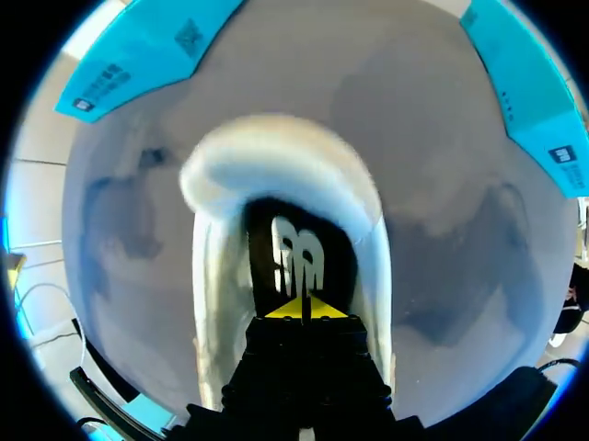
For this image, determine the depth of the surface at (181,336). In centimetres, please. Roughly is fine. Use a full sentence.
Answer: The distance between the camera and the surface at (181,336) comes out to 17 centimetres.
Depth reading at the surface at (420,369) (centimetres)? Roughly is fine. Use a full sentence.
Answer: The depth of the surface at (420,369) is 15 centimetres.
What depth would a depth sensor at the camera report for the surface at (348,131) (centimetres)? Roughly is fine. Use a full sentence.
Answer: The range from the camera to the surface at (348,131) is 14 centimetres.
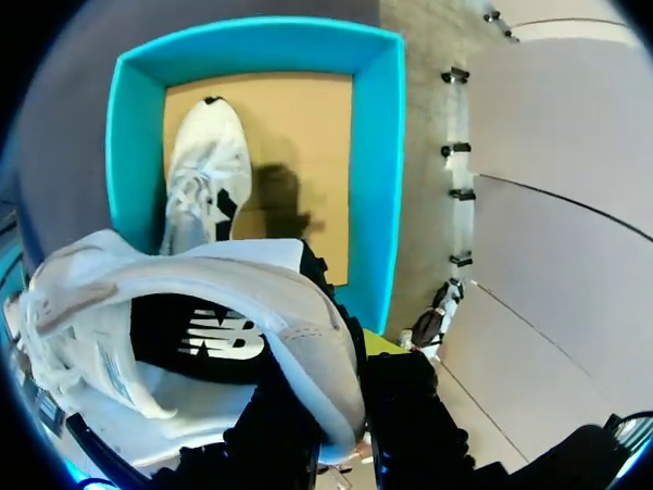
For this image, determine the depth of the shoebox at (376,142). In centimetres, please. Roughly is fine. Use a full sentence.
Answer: The distance between the camera and the shoebox at (376,142) comes out to 24 centimetres.
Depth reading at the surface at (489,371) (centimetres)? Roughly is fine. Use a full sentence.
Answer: The depth of the surface at (489,371) is 118 centimetres.
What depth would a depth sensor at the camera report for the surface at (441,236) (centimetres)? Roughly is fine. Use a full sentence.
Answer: The range from the camera to the surface at (441,236) is 141 centimetres.
